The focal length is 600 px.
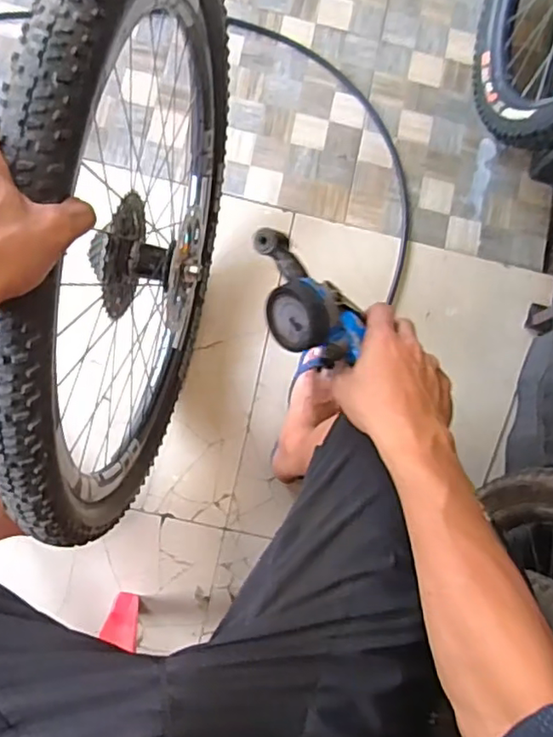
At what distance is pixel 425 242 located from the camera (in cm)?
118.5

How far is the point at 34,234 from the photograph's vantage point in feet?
1.20

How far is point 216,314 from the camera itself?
1.07m

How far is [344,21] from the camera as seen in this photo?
4.045 feet

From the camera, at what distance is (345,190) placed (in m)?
1.17

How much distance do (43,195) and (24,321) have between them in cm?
8.6

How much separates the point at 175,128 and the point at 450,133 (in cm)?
53.7

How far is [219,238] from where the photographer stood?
1.06 m

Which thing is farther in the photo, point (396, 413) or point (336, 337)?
point (336, 337)

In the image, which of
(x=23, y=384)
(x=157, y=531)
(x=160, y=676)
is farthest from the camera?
(x=157, y=531)

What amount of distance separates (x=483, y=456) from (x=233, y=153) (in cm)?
73.5

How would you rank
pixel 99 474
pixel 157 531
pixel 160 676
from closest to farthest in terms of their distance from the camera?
pixel 160 676, pixel 99 474, pixel 157 531

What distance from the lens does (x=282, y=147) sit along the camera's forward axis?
116.9cm

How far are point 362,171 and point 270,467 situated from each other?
594 millimetres

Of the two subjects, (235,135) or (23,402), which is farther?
(235,135)

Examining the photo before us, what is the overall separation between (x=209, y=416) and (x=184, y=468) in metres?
0.10

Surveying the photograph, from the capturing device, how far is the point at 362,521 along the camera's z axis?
527mm

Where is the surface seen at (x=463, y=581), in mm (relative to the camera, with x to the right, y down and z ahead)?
(133, 152, 426)

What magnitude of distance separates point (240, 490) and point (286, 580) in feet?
1.65

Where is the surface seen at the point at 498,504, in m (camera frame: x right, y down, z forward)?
(0.308, 0.191, 0.841)

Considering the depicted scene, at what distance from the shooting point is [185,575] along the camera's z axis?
3.293 feet

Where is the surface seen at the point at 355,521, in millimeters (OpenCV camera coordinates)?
(69, 137, 529)

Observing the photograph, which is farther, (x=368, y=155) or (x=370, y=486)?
(x=368, y=155)
